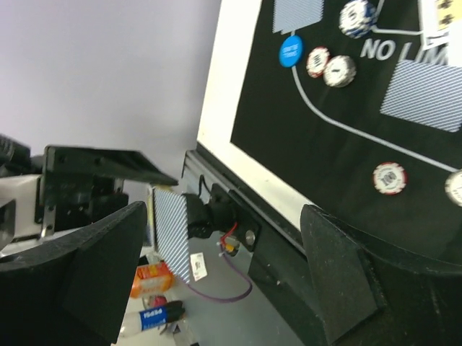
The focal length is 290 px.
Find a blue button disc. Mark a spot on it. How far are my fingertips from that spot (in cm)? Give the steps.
Where the fingertips would meet: pixel (223, 207), depth: about 14.9 cm
Blue button disc: pixel (291, 52), depth: about 47.6 cm
Forward = object depth - fingertip depth = 47.6 - 14.9 = 32.7 cm
Right of the fingertips: about 10.7 cm
Down from the fingertips: about -22.1 cm
Straight-line distance = sqrt(forward^2 + right^2 + down^2) = sqrt(32.7^2 + 10.7^2 + (-22.1)^2) = 40.9 cm
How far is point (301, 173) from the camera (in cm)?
47.4
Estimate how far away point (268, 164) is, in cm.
54.6
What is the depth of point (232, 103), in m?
0.645
